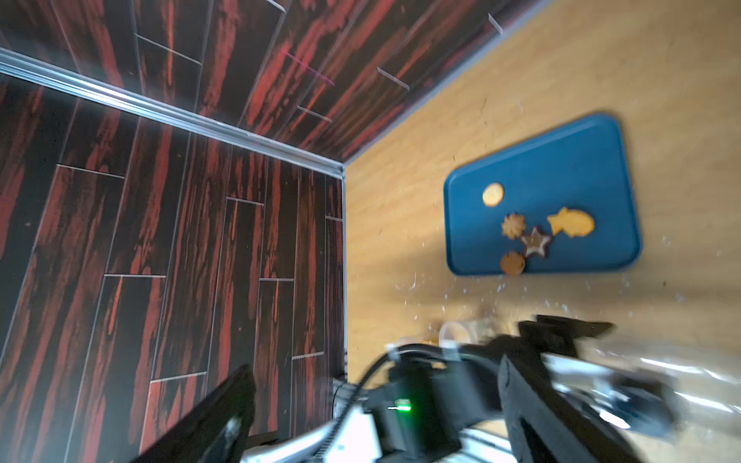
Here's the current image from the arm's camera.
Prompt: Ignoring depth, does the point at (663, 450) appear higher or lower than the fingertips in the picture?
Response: In the picture, the point at (663, 450) appears lower than the fingertips.

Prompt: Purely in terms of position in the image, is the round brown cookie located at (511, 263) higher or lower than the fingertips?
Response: In the image, the round brown cookie located at (511, 263) appears higher than the fingertips.

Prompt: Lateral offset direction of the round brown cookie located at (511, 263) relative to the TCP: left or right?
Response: With the gripper as reference, the round brown cookie located at (511, 263) sits to the right.

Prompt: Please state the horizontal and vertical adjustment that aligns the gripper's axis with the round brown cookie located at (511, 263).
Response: To center the round brown cookie located at (511, 263) on the tool axis, the gripper moves 9.3 in right and 6.5 in down.

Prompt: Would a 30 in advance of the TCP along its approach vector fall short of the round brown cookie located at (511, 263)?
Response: no

